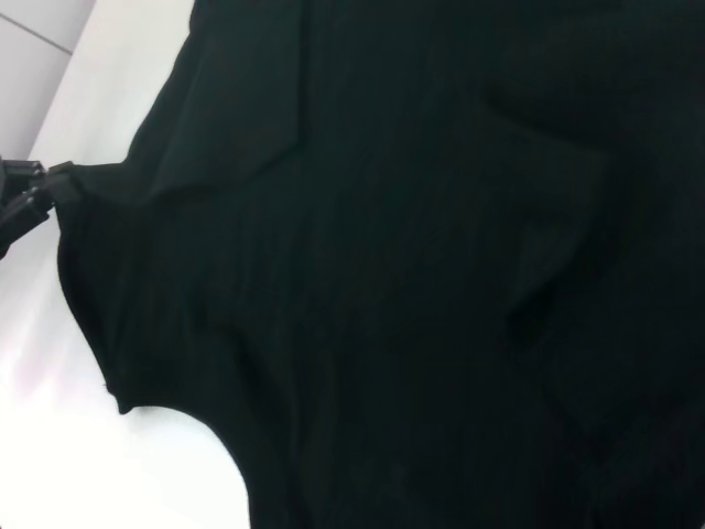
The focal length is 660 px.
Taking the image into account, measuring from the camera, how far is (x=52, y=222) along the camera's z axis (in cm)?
62.0

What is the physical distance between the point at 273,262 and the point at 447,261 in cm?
11.7

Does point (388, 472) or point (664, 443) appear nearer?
point (664, 443)

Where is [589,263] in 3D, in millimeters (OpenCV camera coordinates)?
(81, -1, 235)

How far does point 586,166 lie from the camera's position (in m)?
0.247

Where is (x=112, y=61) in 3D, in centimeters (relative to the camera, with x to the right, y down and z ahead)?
(-23.3, -19.4, 63.7)

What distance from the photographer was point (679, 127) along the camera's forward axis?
228 millimetres

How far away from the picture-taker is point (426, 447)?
258mm

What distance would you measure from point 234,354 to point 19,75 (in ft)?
1.796

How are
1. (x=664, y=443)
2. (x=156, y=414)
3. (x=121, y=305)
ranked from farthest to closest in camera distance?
(x=121, y=305), (x=156, y=414), (x=664, y=443)

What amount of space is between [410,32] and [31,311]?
16.29 inches

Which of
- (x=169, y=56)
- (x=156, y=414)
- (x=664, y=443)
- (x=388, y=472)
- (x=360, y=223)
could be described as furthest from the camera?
(x=169, y=56)

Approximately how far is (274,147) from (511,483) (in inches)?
9.40

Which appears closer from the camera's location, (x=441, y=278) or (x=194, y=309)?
(x=441, y=278)

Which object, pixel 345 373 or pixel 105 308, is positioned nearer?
pixel 345 373

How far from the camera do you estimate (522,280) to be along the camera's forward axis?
251 millimetres

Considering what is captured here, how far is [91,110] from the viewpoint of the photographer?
0.637 metres

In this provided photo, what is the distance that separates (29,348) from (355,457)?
379 mm

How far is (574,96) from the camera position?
261mm

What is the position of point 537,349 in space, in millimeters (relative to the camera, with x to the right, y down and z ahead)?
(63, 30, 239)

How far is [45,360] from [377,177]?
0.340 meters

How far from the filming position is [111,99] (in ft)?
1.998

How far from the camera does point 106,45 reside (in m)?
0.662
